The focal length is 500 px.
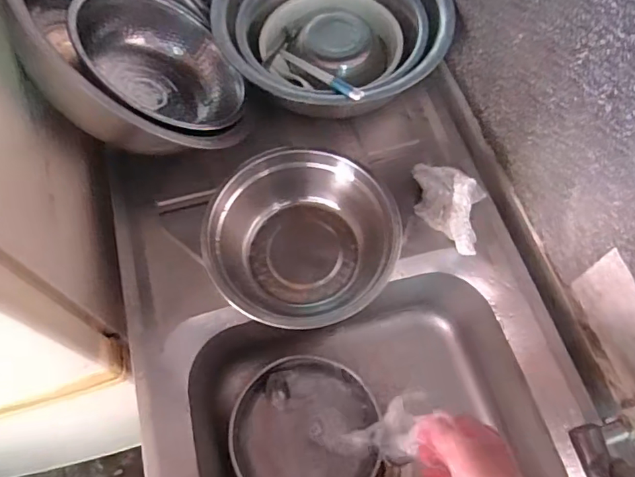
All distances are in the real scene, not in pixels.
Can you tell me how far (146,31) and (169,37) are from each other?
0.036 m

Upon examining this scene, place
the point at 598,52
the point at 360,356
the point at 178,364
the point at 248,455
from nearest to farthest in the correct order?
the point at 598,52
the point at 178,364
the point at 248,455
the point at 360,356

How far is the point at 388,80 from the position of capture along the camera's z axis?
0.668 metres

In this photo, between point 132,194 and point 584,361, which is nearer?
point 584,361

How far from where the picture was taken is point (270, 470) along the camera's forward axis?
67.9 centimetres

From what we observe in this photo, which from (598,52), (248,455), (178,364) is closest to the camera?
(598,52)

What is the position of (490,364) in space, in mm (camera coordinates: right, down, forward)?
(240, 174, 693)

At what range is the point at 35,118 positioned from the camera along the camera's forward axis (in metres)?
0.582

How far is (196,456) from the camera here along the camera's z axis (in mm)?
584

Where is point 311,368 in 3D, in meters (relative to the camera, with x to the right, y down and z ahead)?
(-0.010, 0.194, 0.745)

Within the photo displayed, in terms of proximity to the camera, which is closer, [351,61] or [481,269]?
[481,269]

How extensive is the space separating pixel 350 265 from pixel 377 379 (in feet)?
0.752

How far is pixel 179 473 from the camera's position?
1.847 feet

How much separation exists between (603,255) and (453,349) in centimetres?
27.4

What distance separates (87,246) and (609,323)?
644 mm

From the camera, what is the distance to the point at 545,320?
0.615m

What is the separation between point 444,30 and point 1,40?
0.549 metres

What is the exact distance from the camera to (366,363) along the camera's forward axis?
31.19 inches

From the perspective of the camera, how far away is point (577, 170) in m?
0.548

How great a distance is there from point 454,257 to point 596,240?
0.553 ft

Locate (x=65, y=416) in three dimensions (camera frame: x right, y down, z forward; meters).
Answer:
(-0.678, 0.477, 1.347)

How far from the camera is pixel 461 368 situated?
739mm

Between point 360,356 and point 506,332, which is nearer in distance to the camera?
point 506,332
